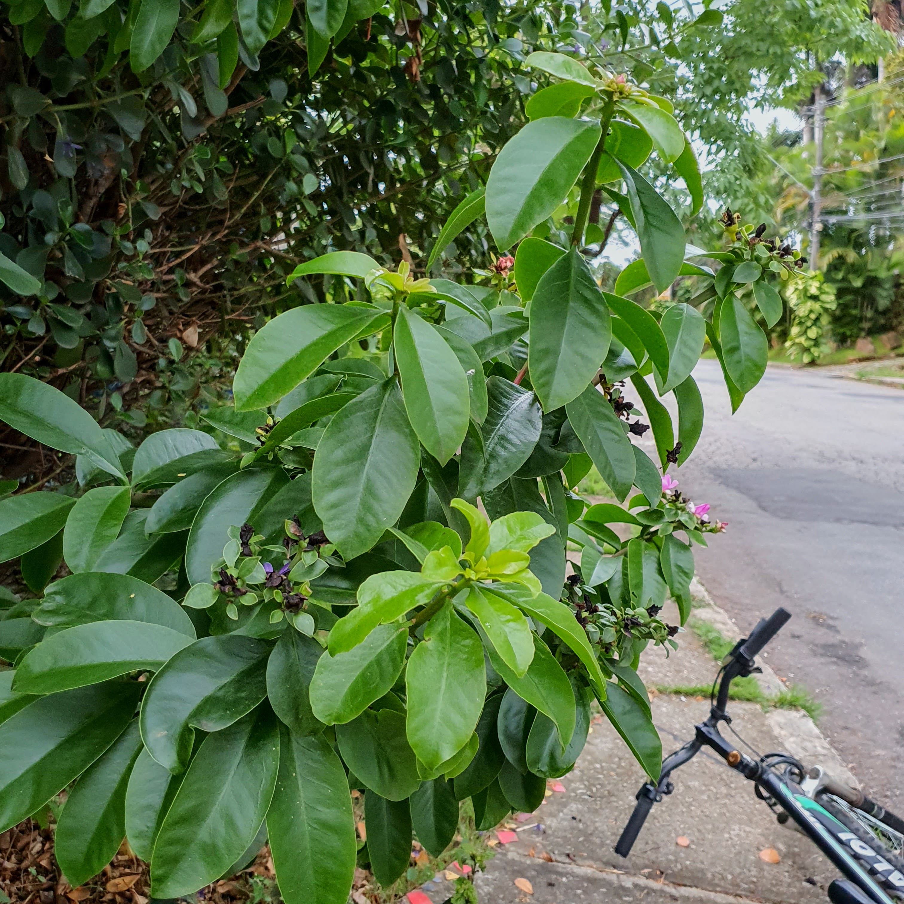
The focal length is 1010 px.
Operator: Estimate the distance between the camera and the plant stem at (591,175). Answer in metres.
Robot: 0.815 metres
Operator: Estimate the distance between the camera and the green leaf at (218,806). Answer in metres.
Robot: 0.762 metres
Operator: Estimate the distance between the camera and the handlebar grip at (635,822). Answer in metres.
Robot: 1.520 metres
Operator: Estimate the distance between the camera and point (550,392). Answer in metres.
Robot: 0.792 metres
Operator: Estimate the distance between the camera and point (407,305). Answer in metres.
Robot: 0.802 metres
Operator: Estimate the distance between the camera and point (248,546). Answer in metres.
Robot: 0.801 metres
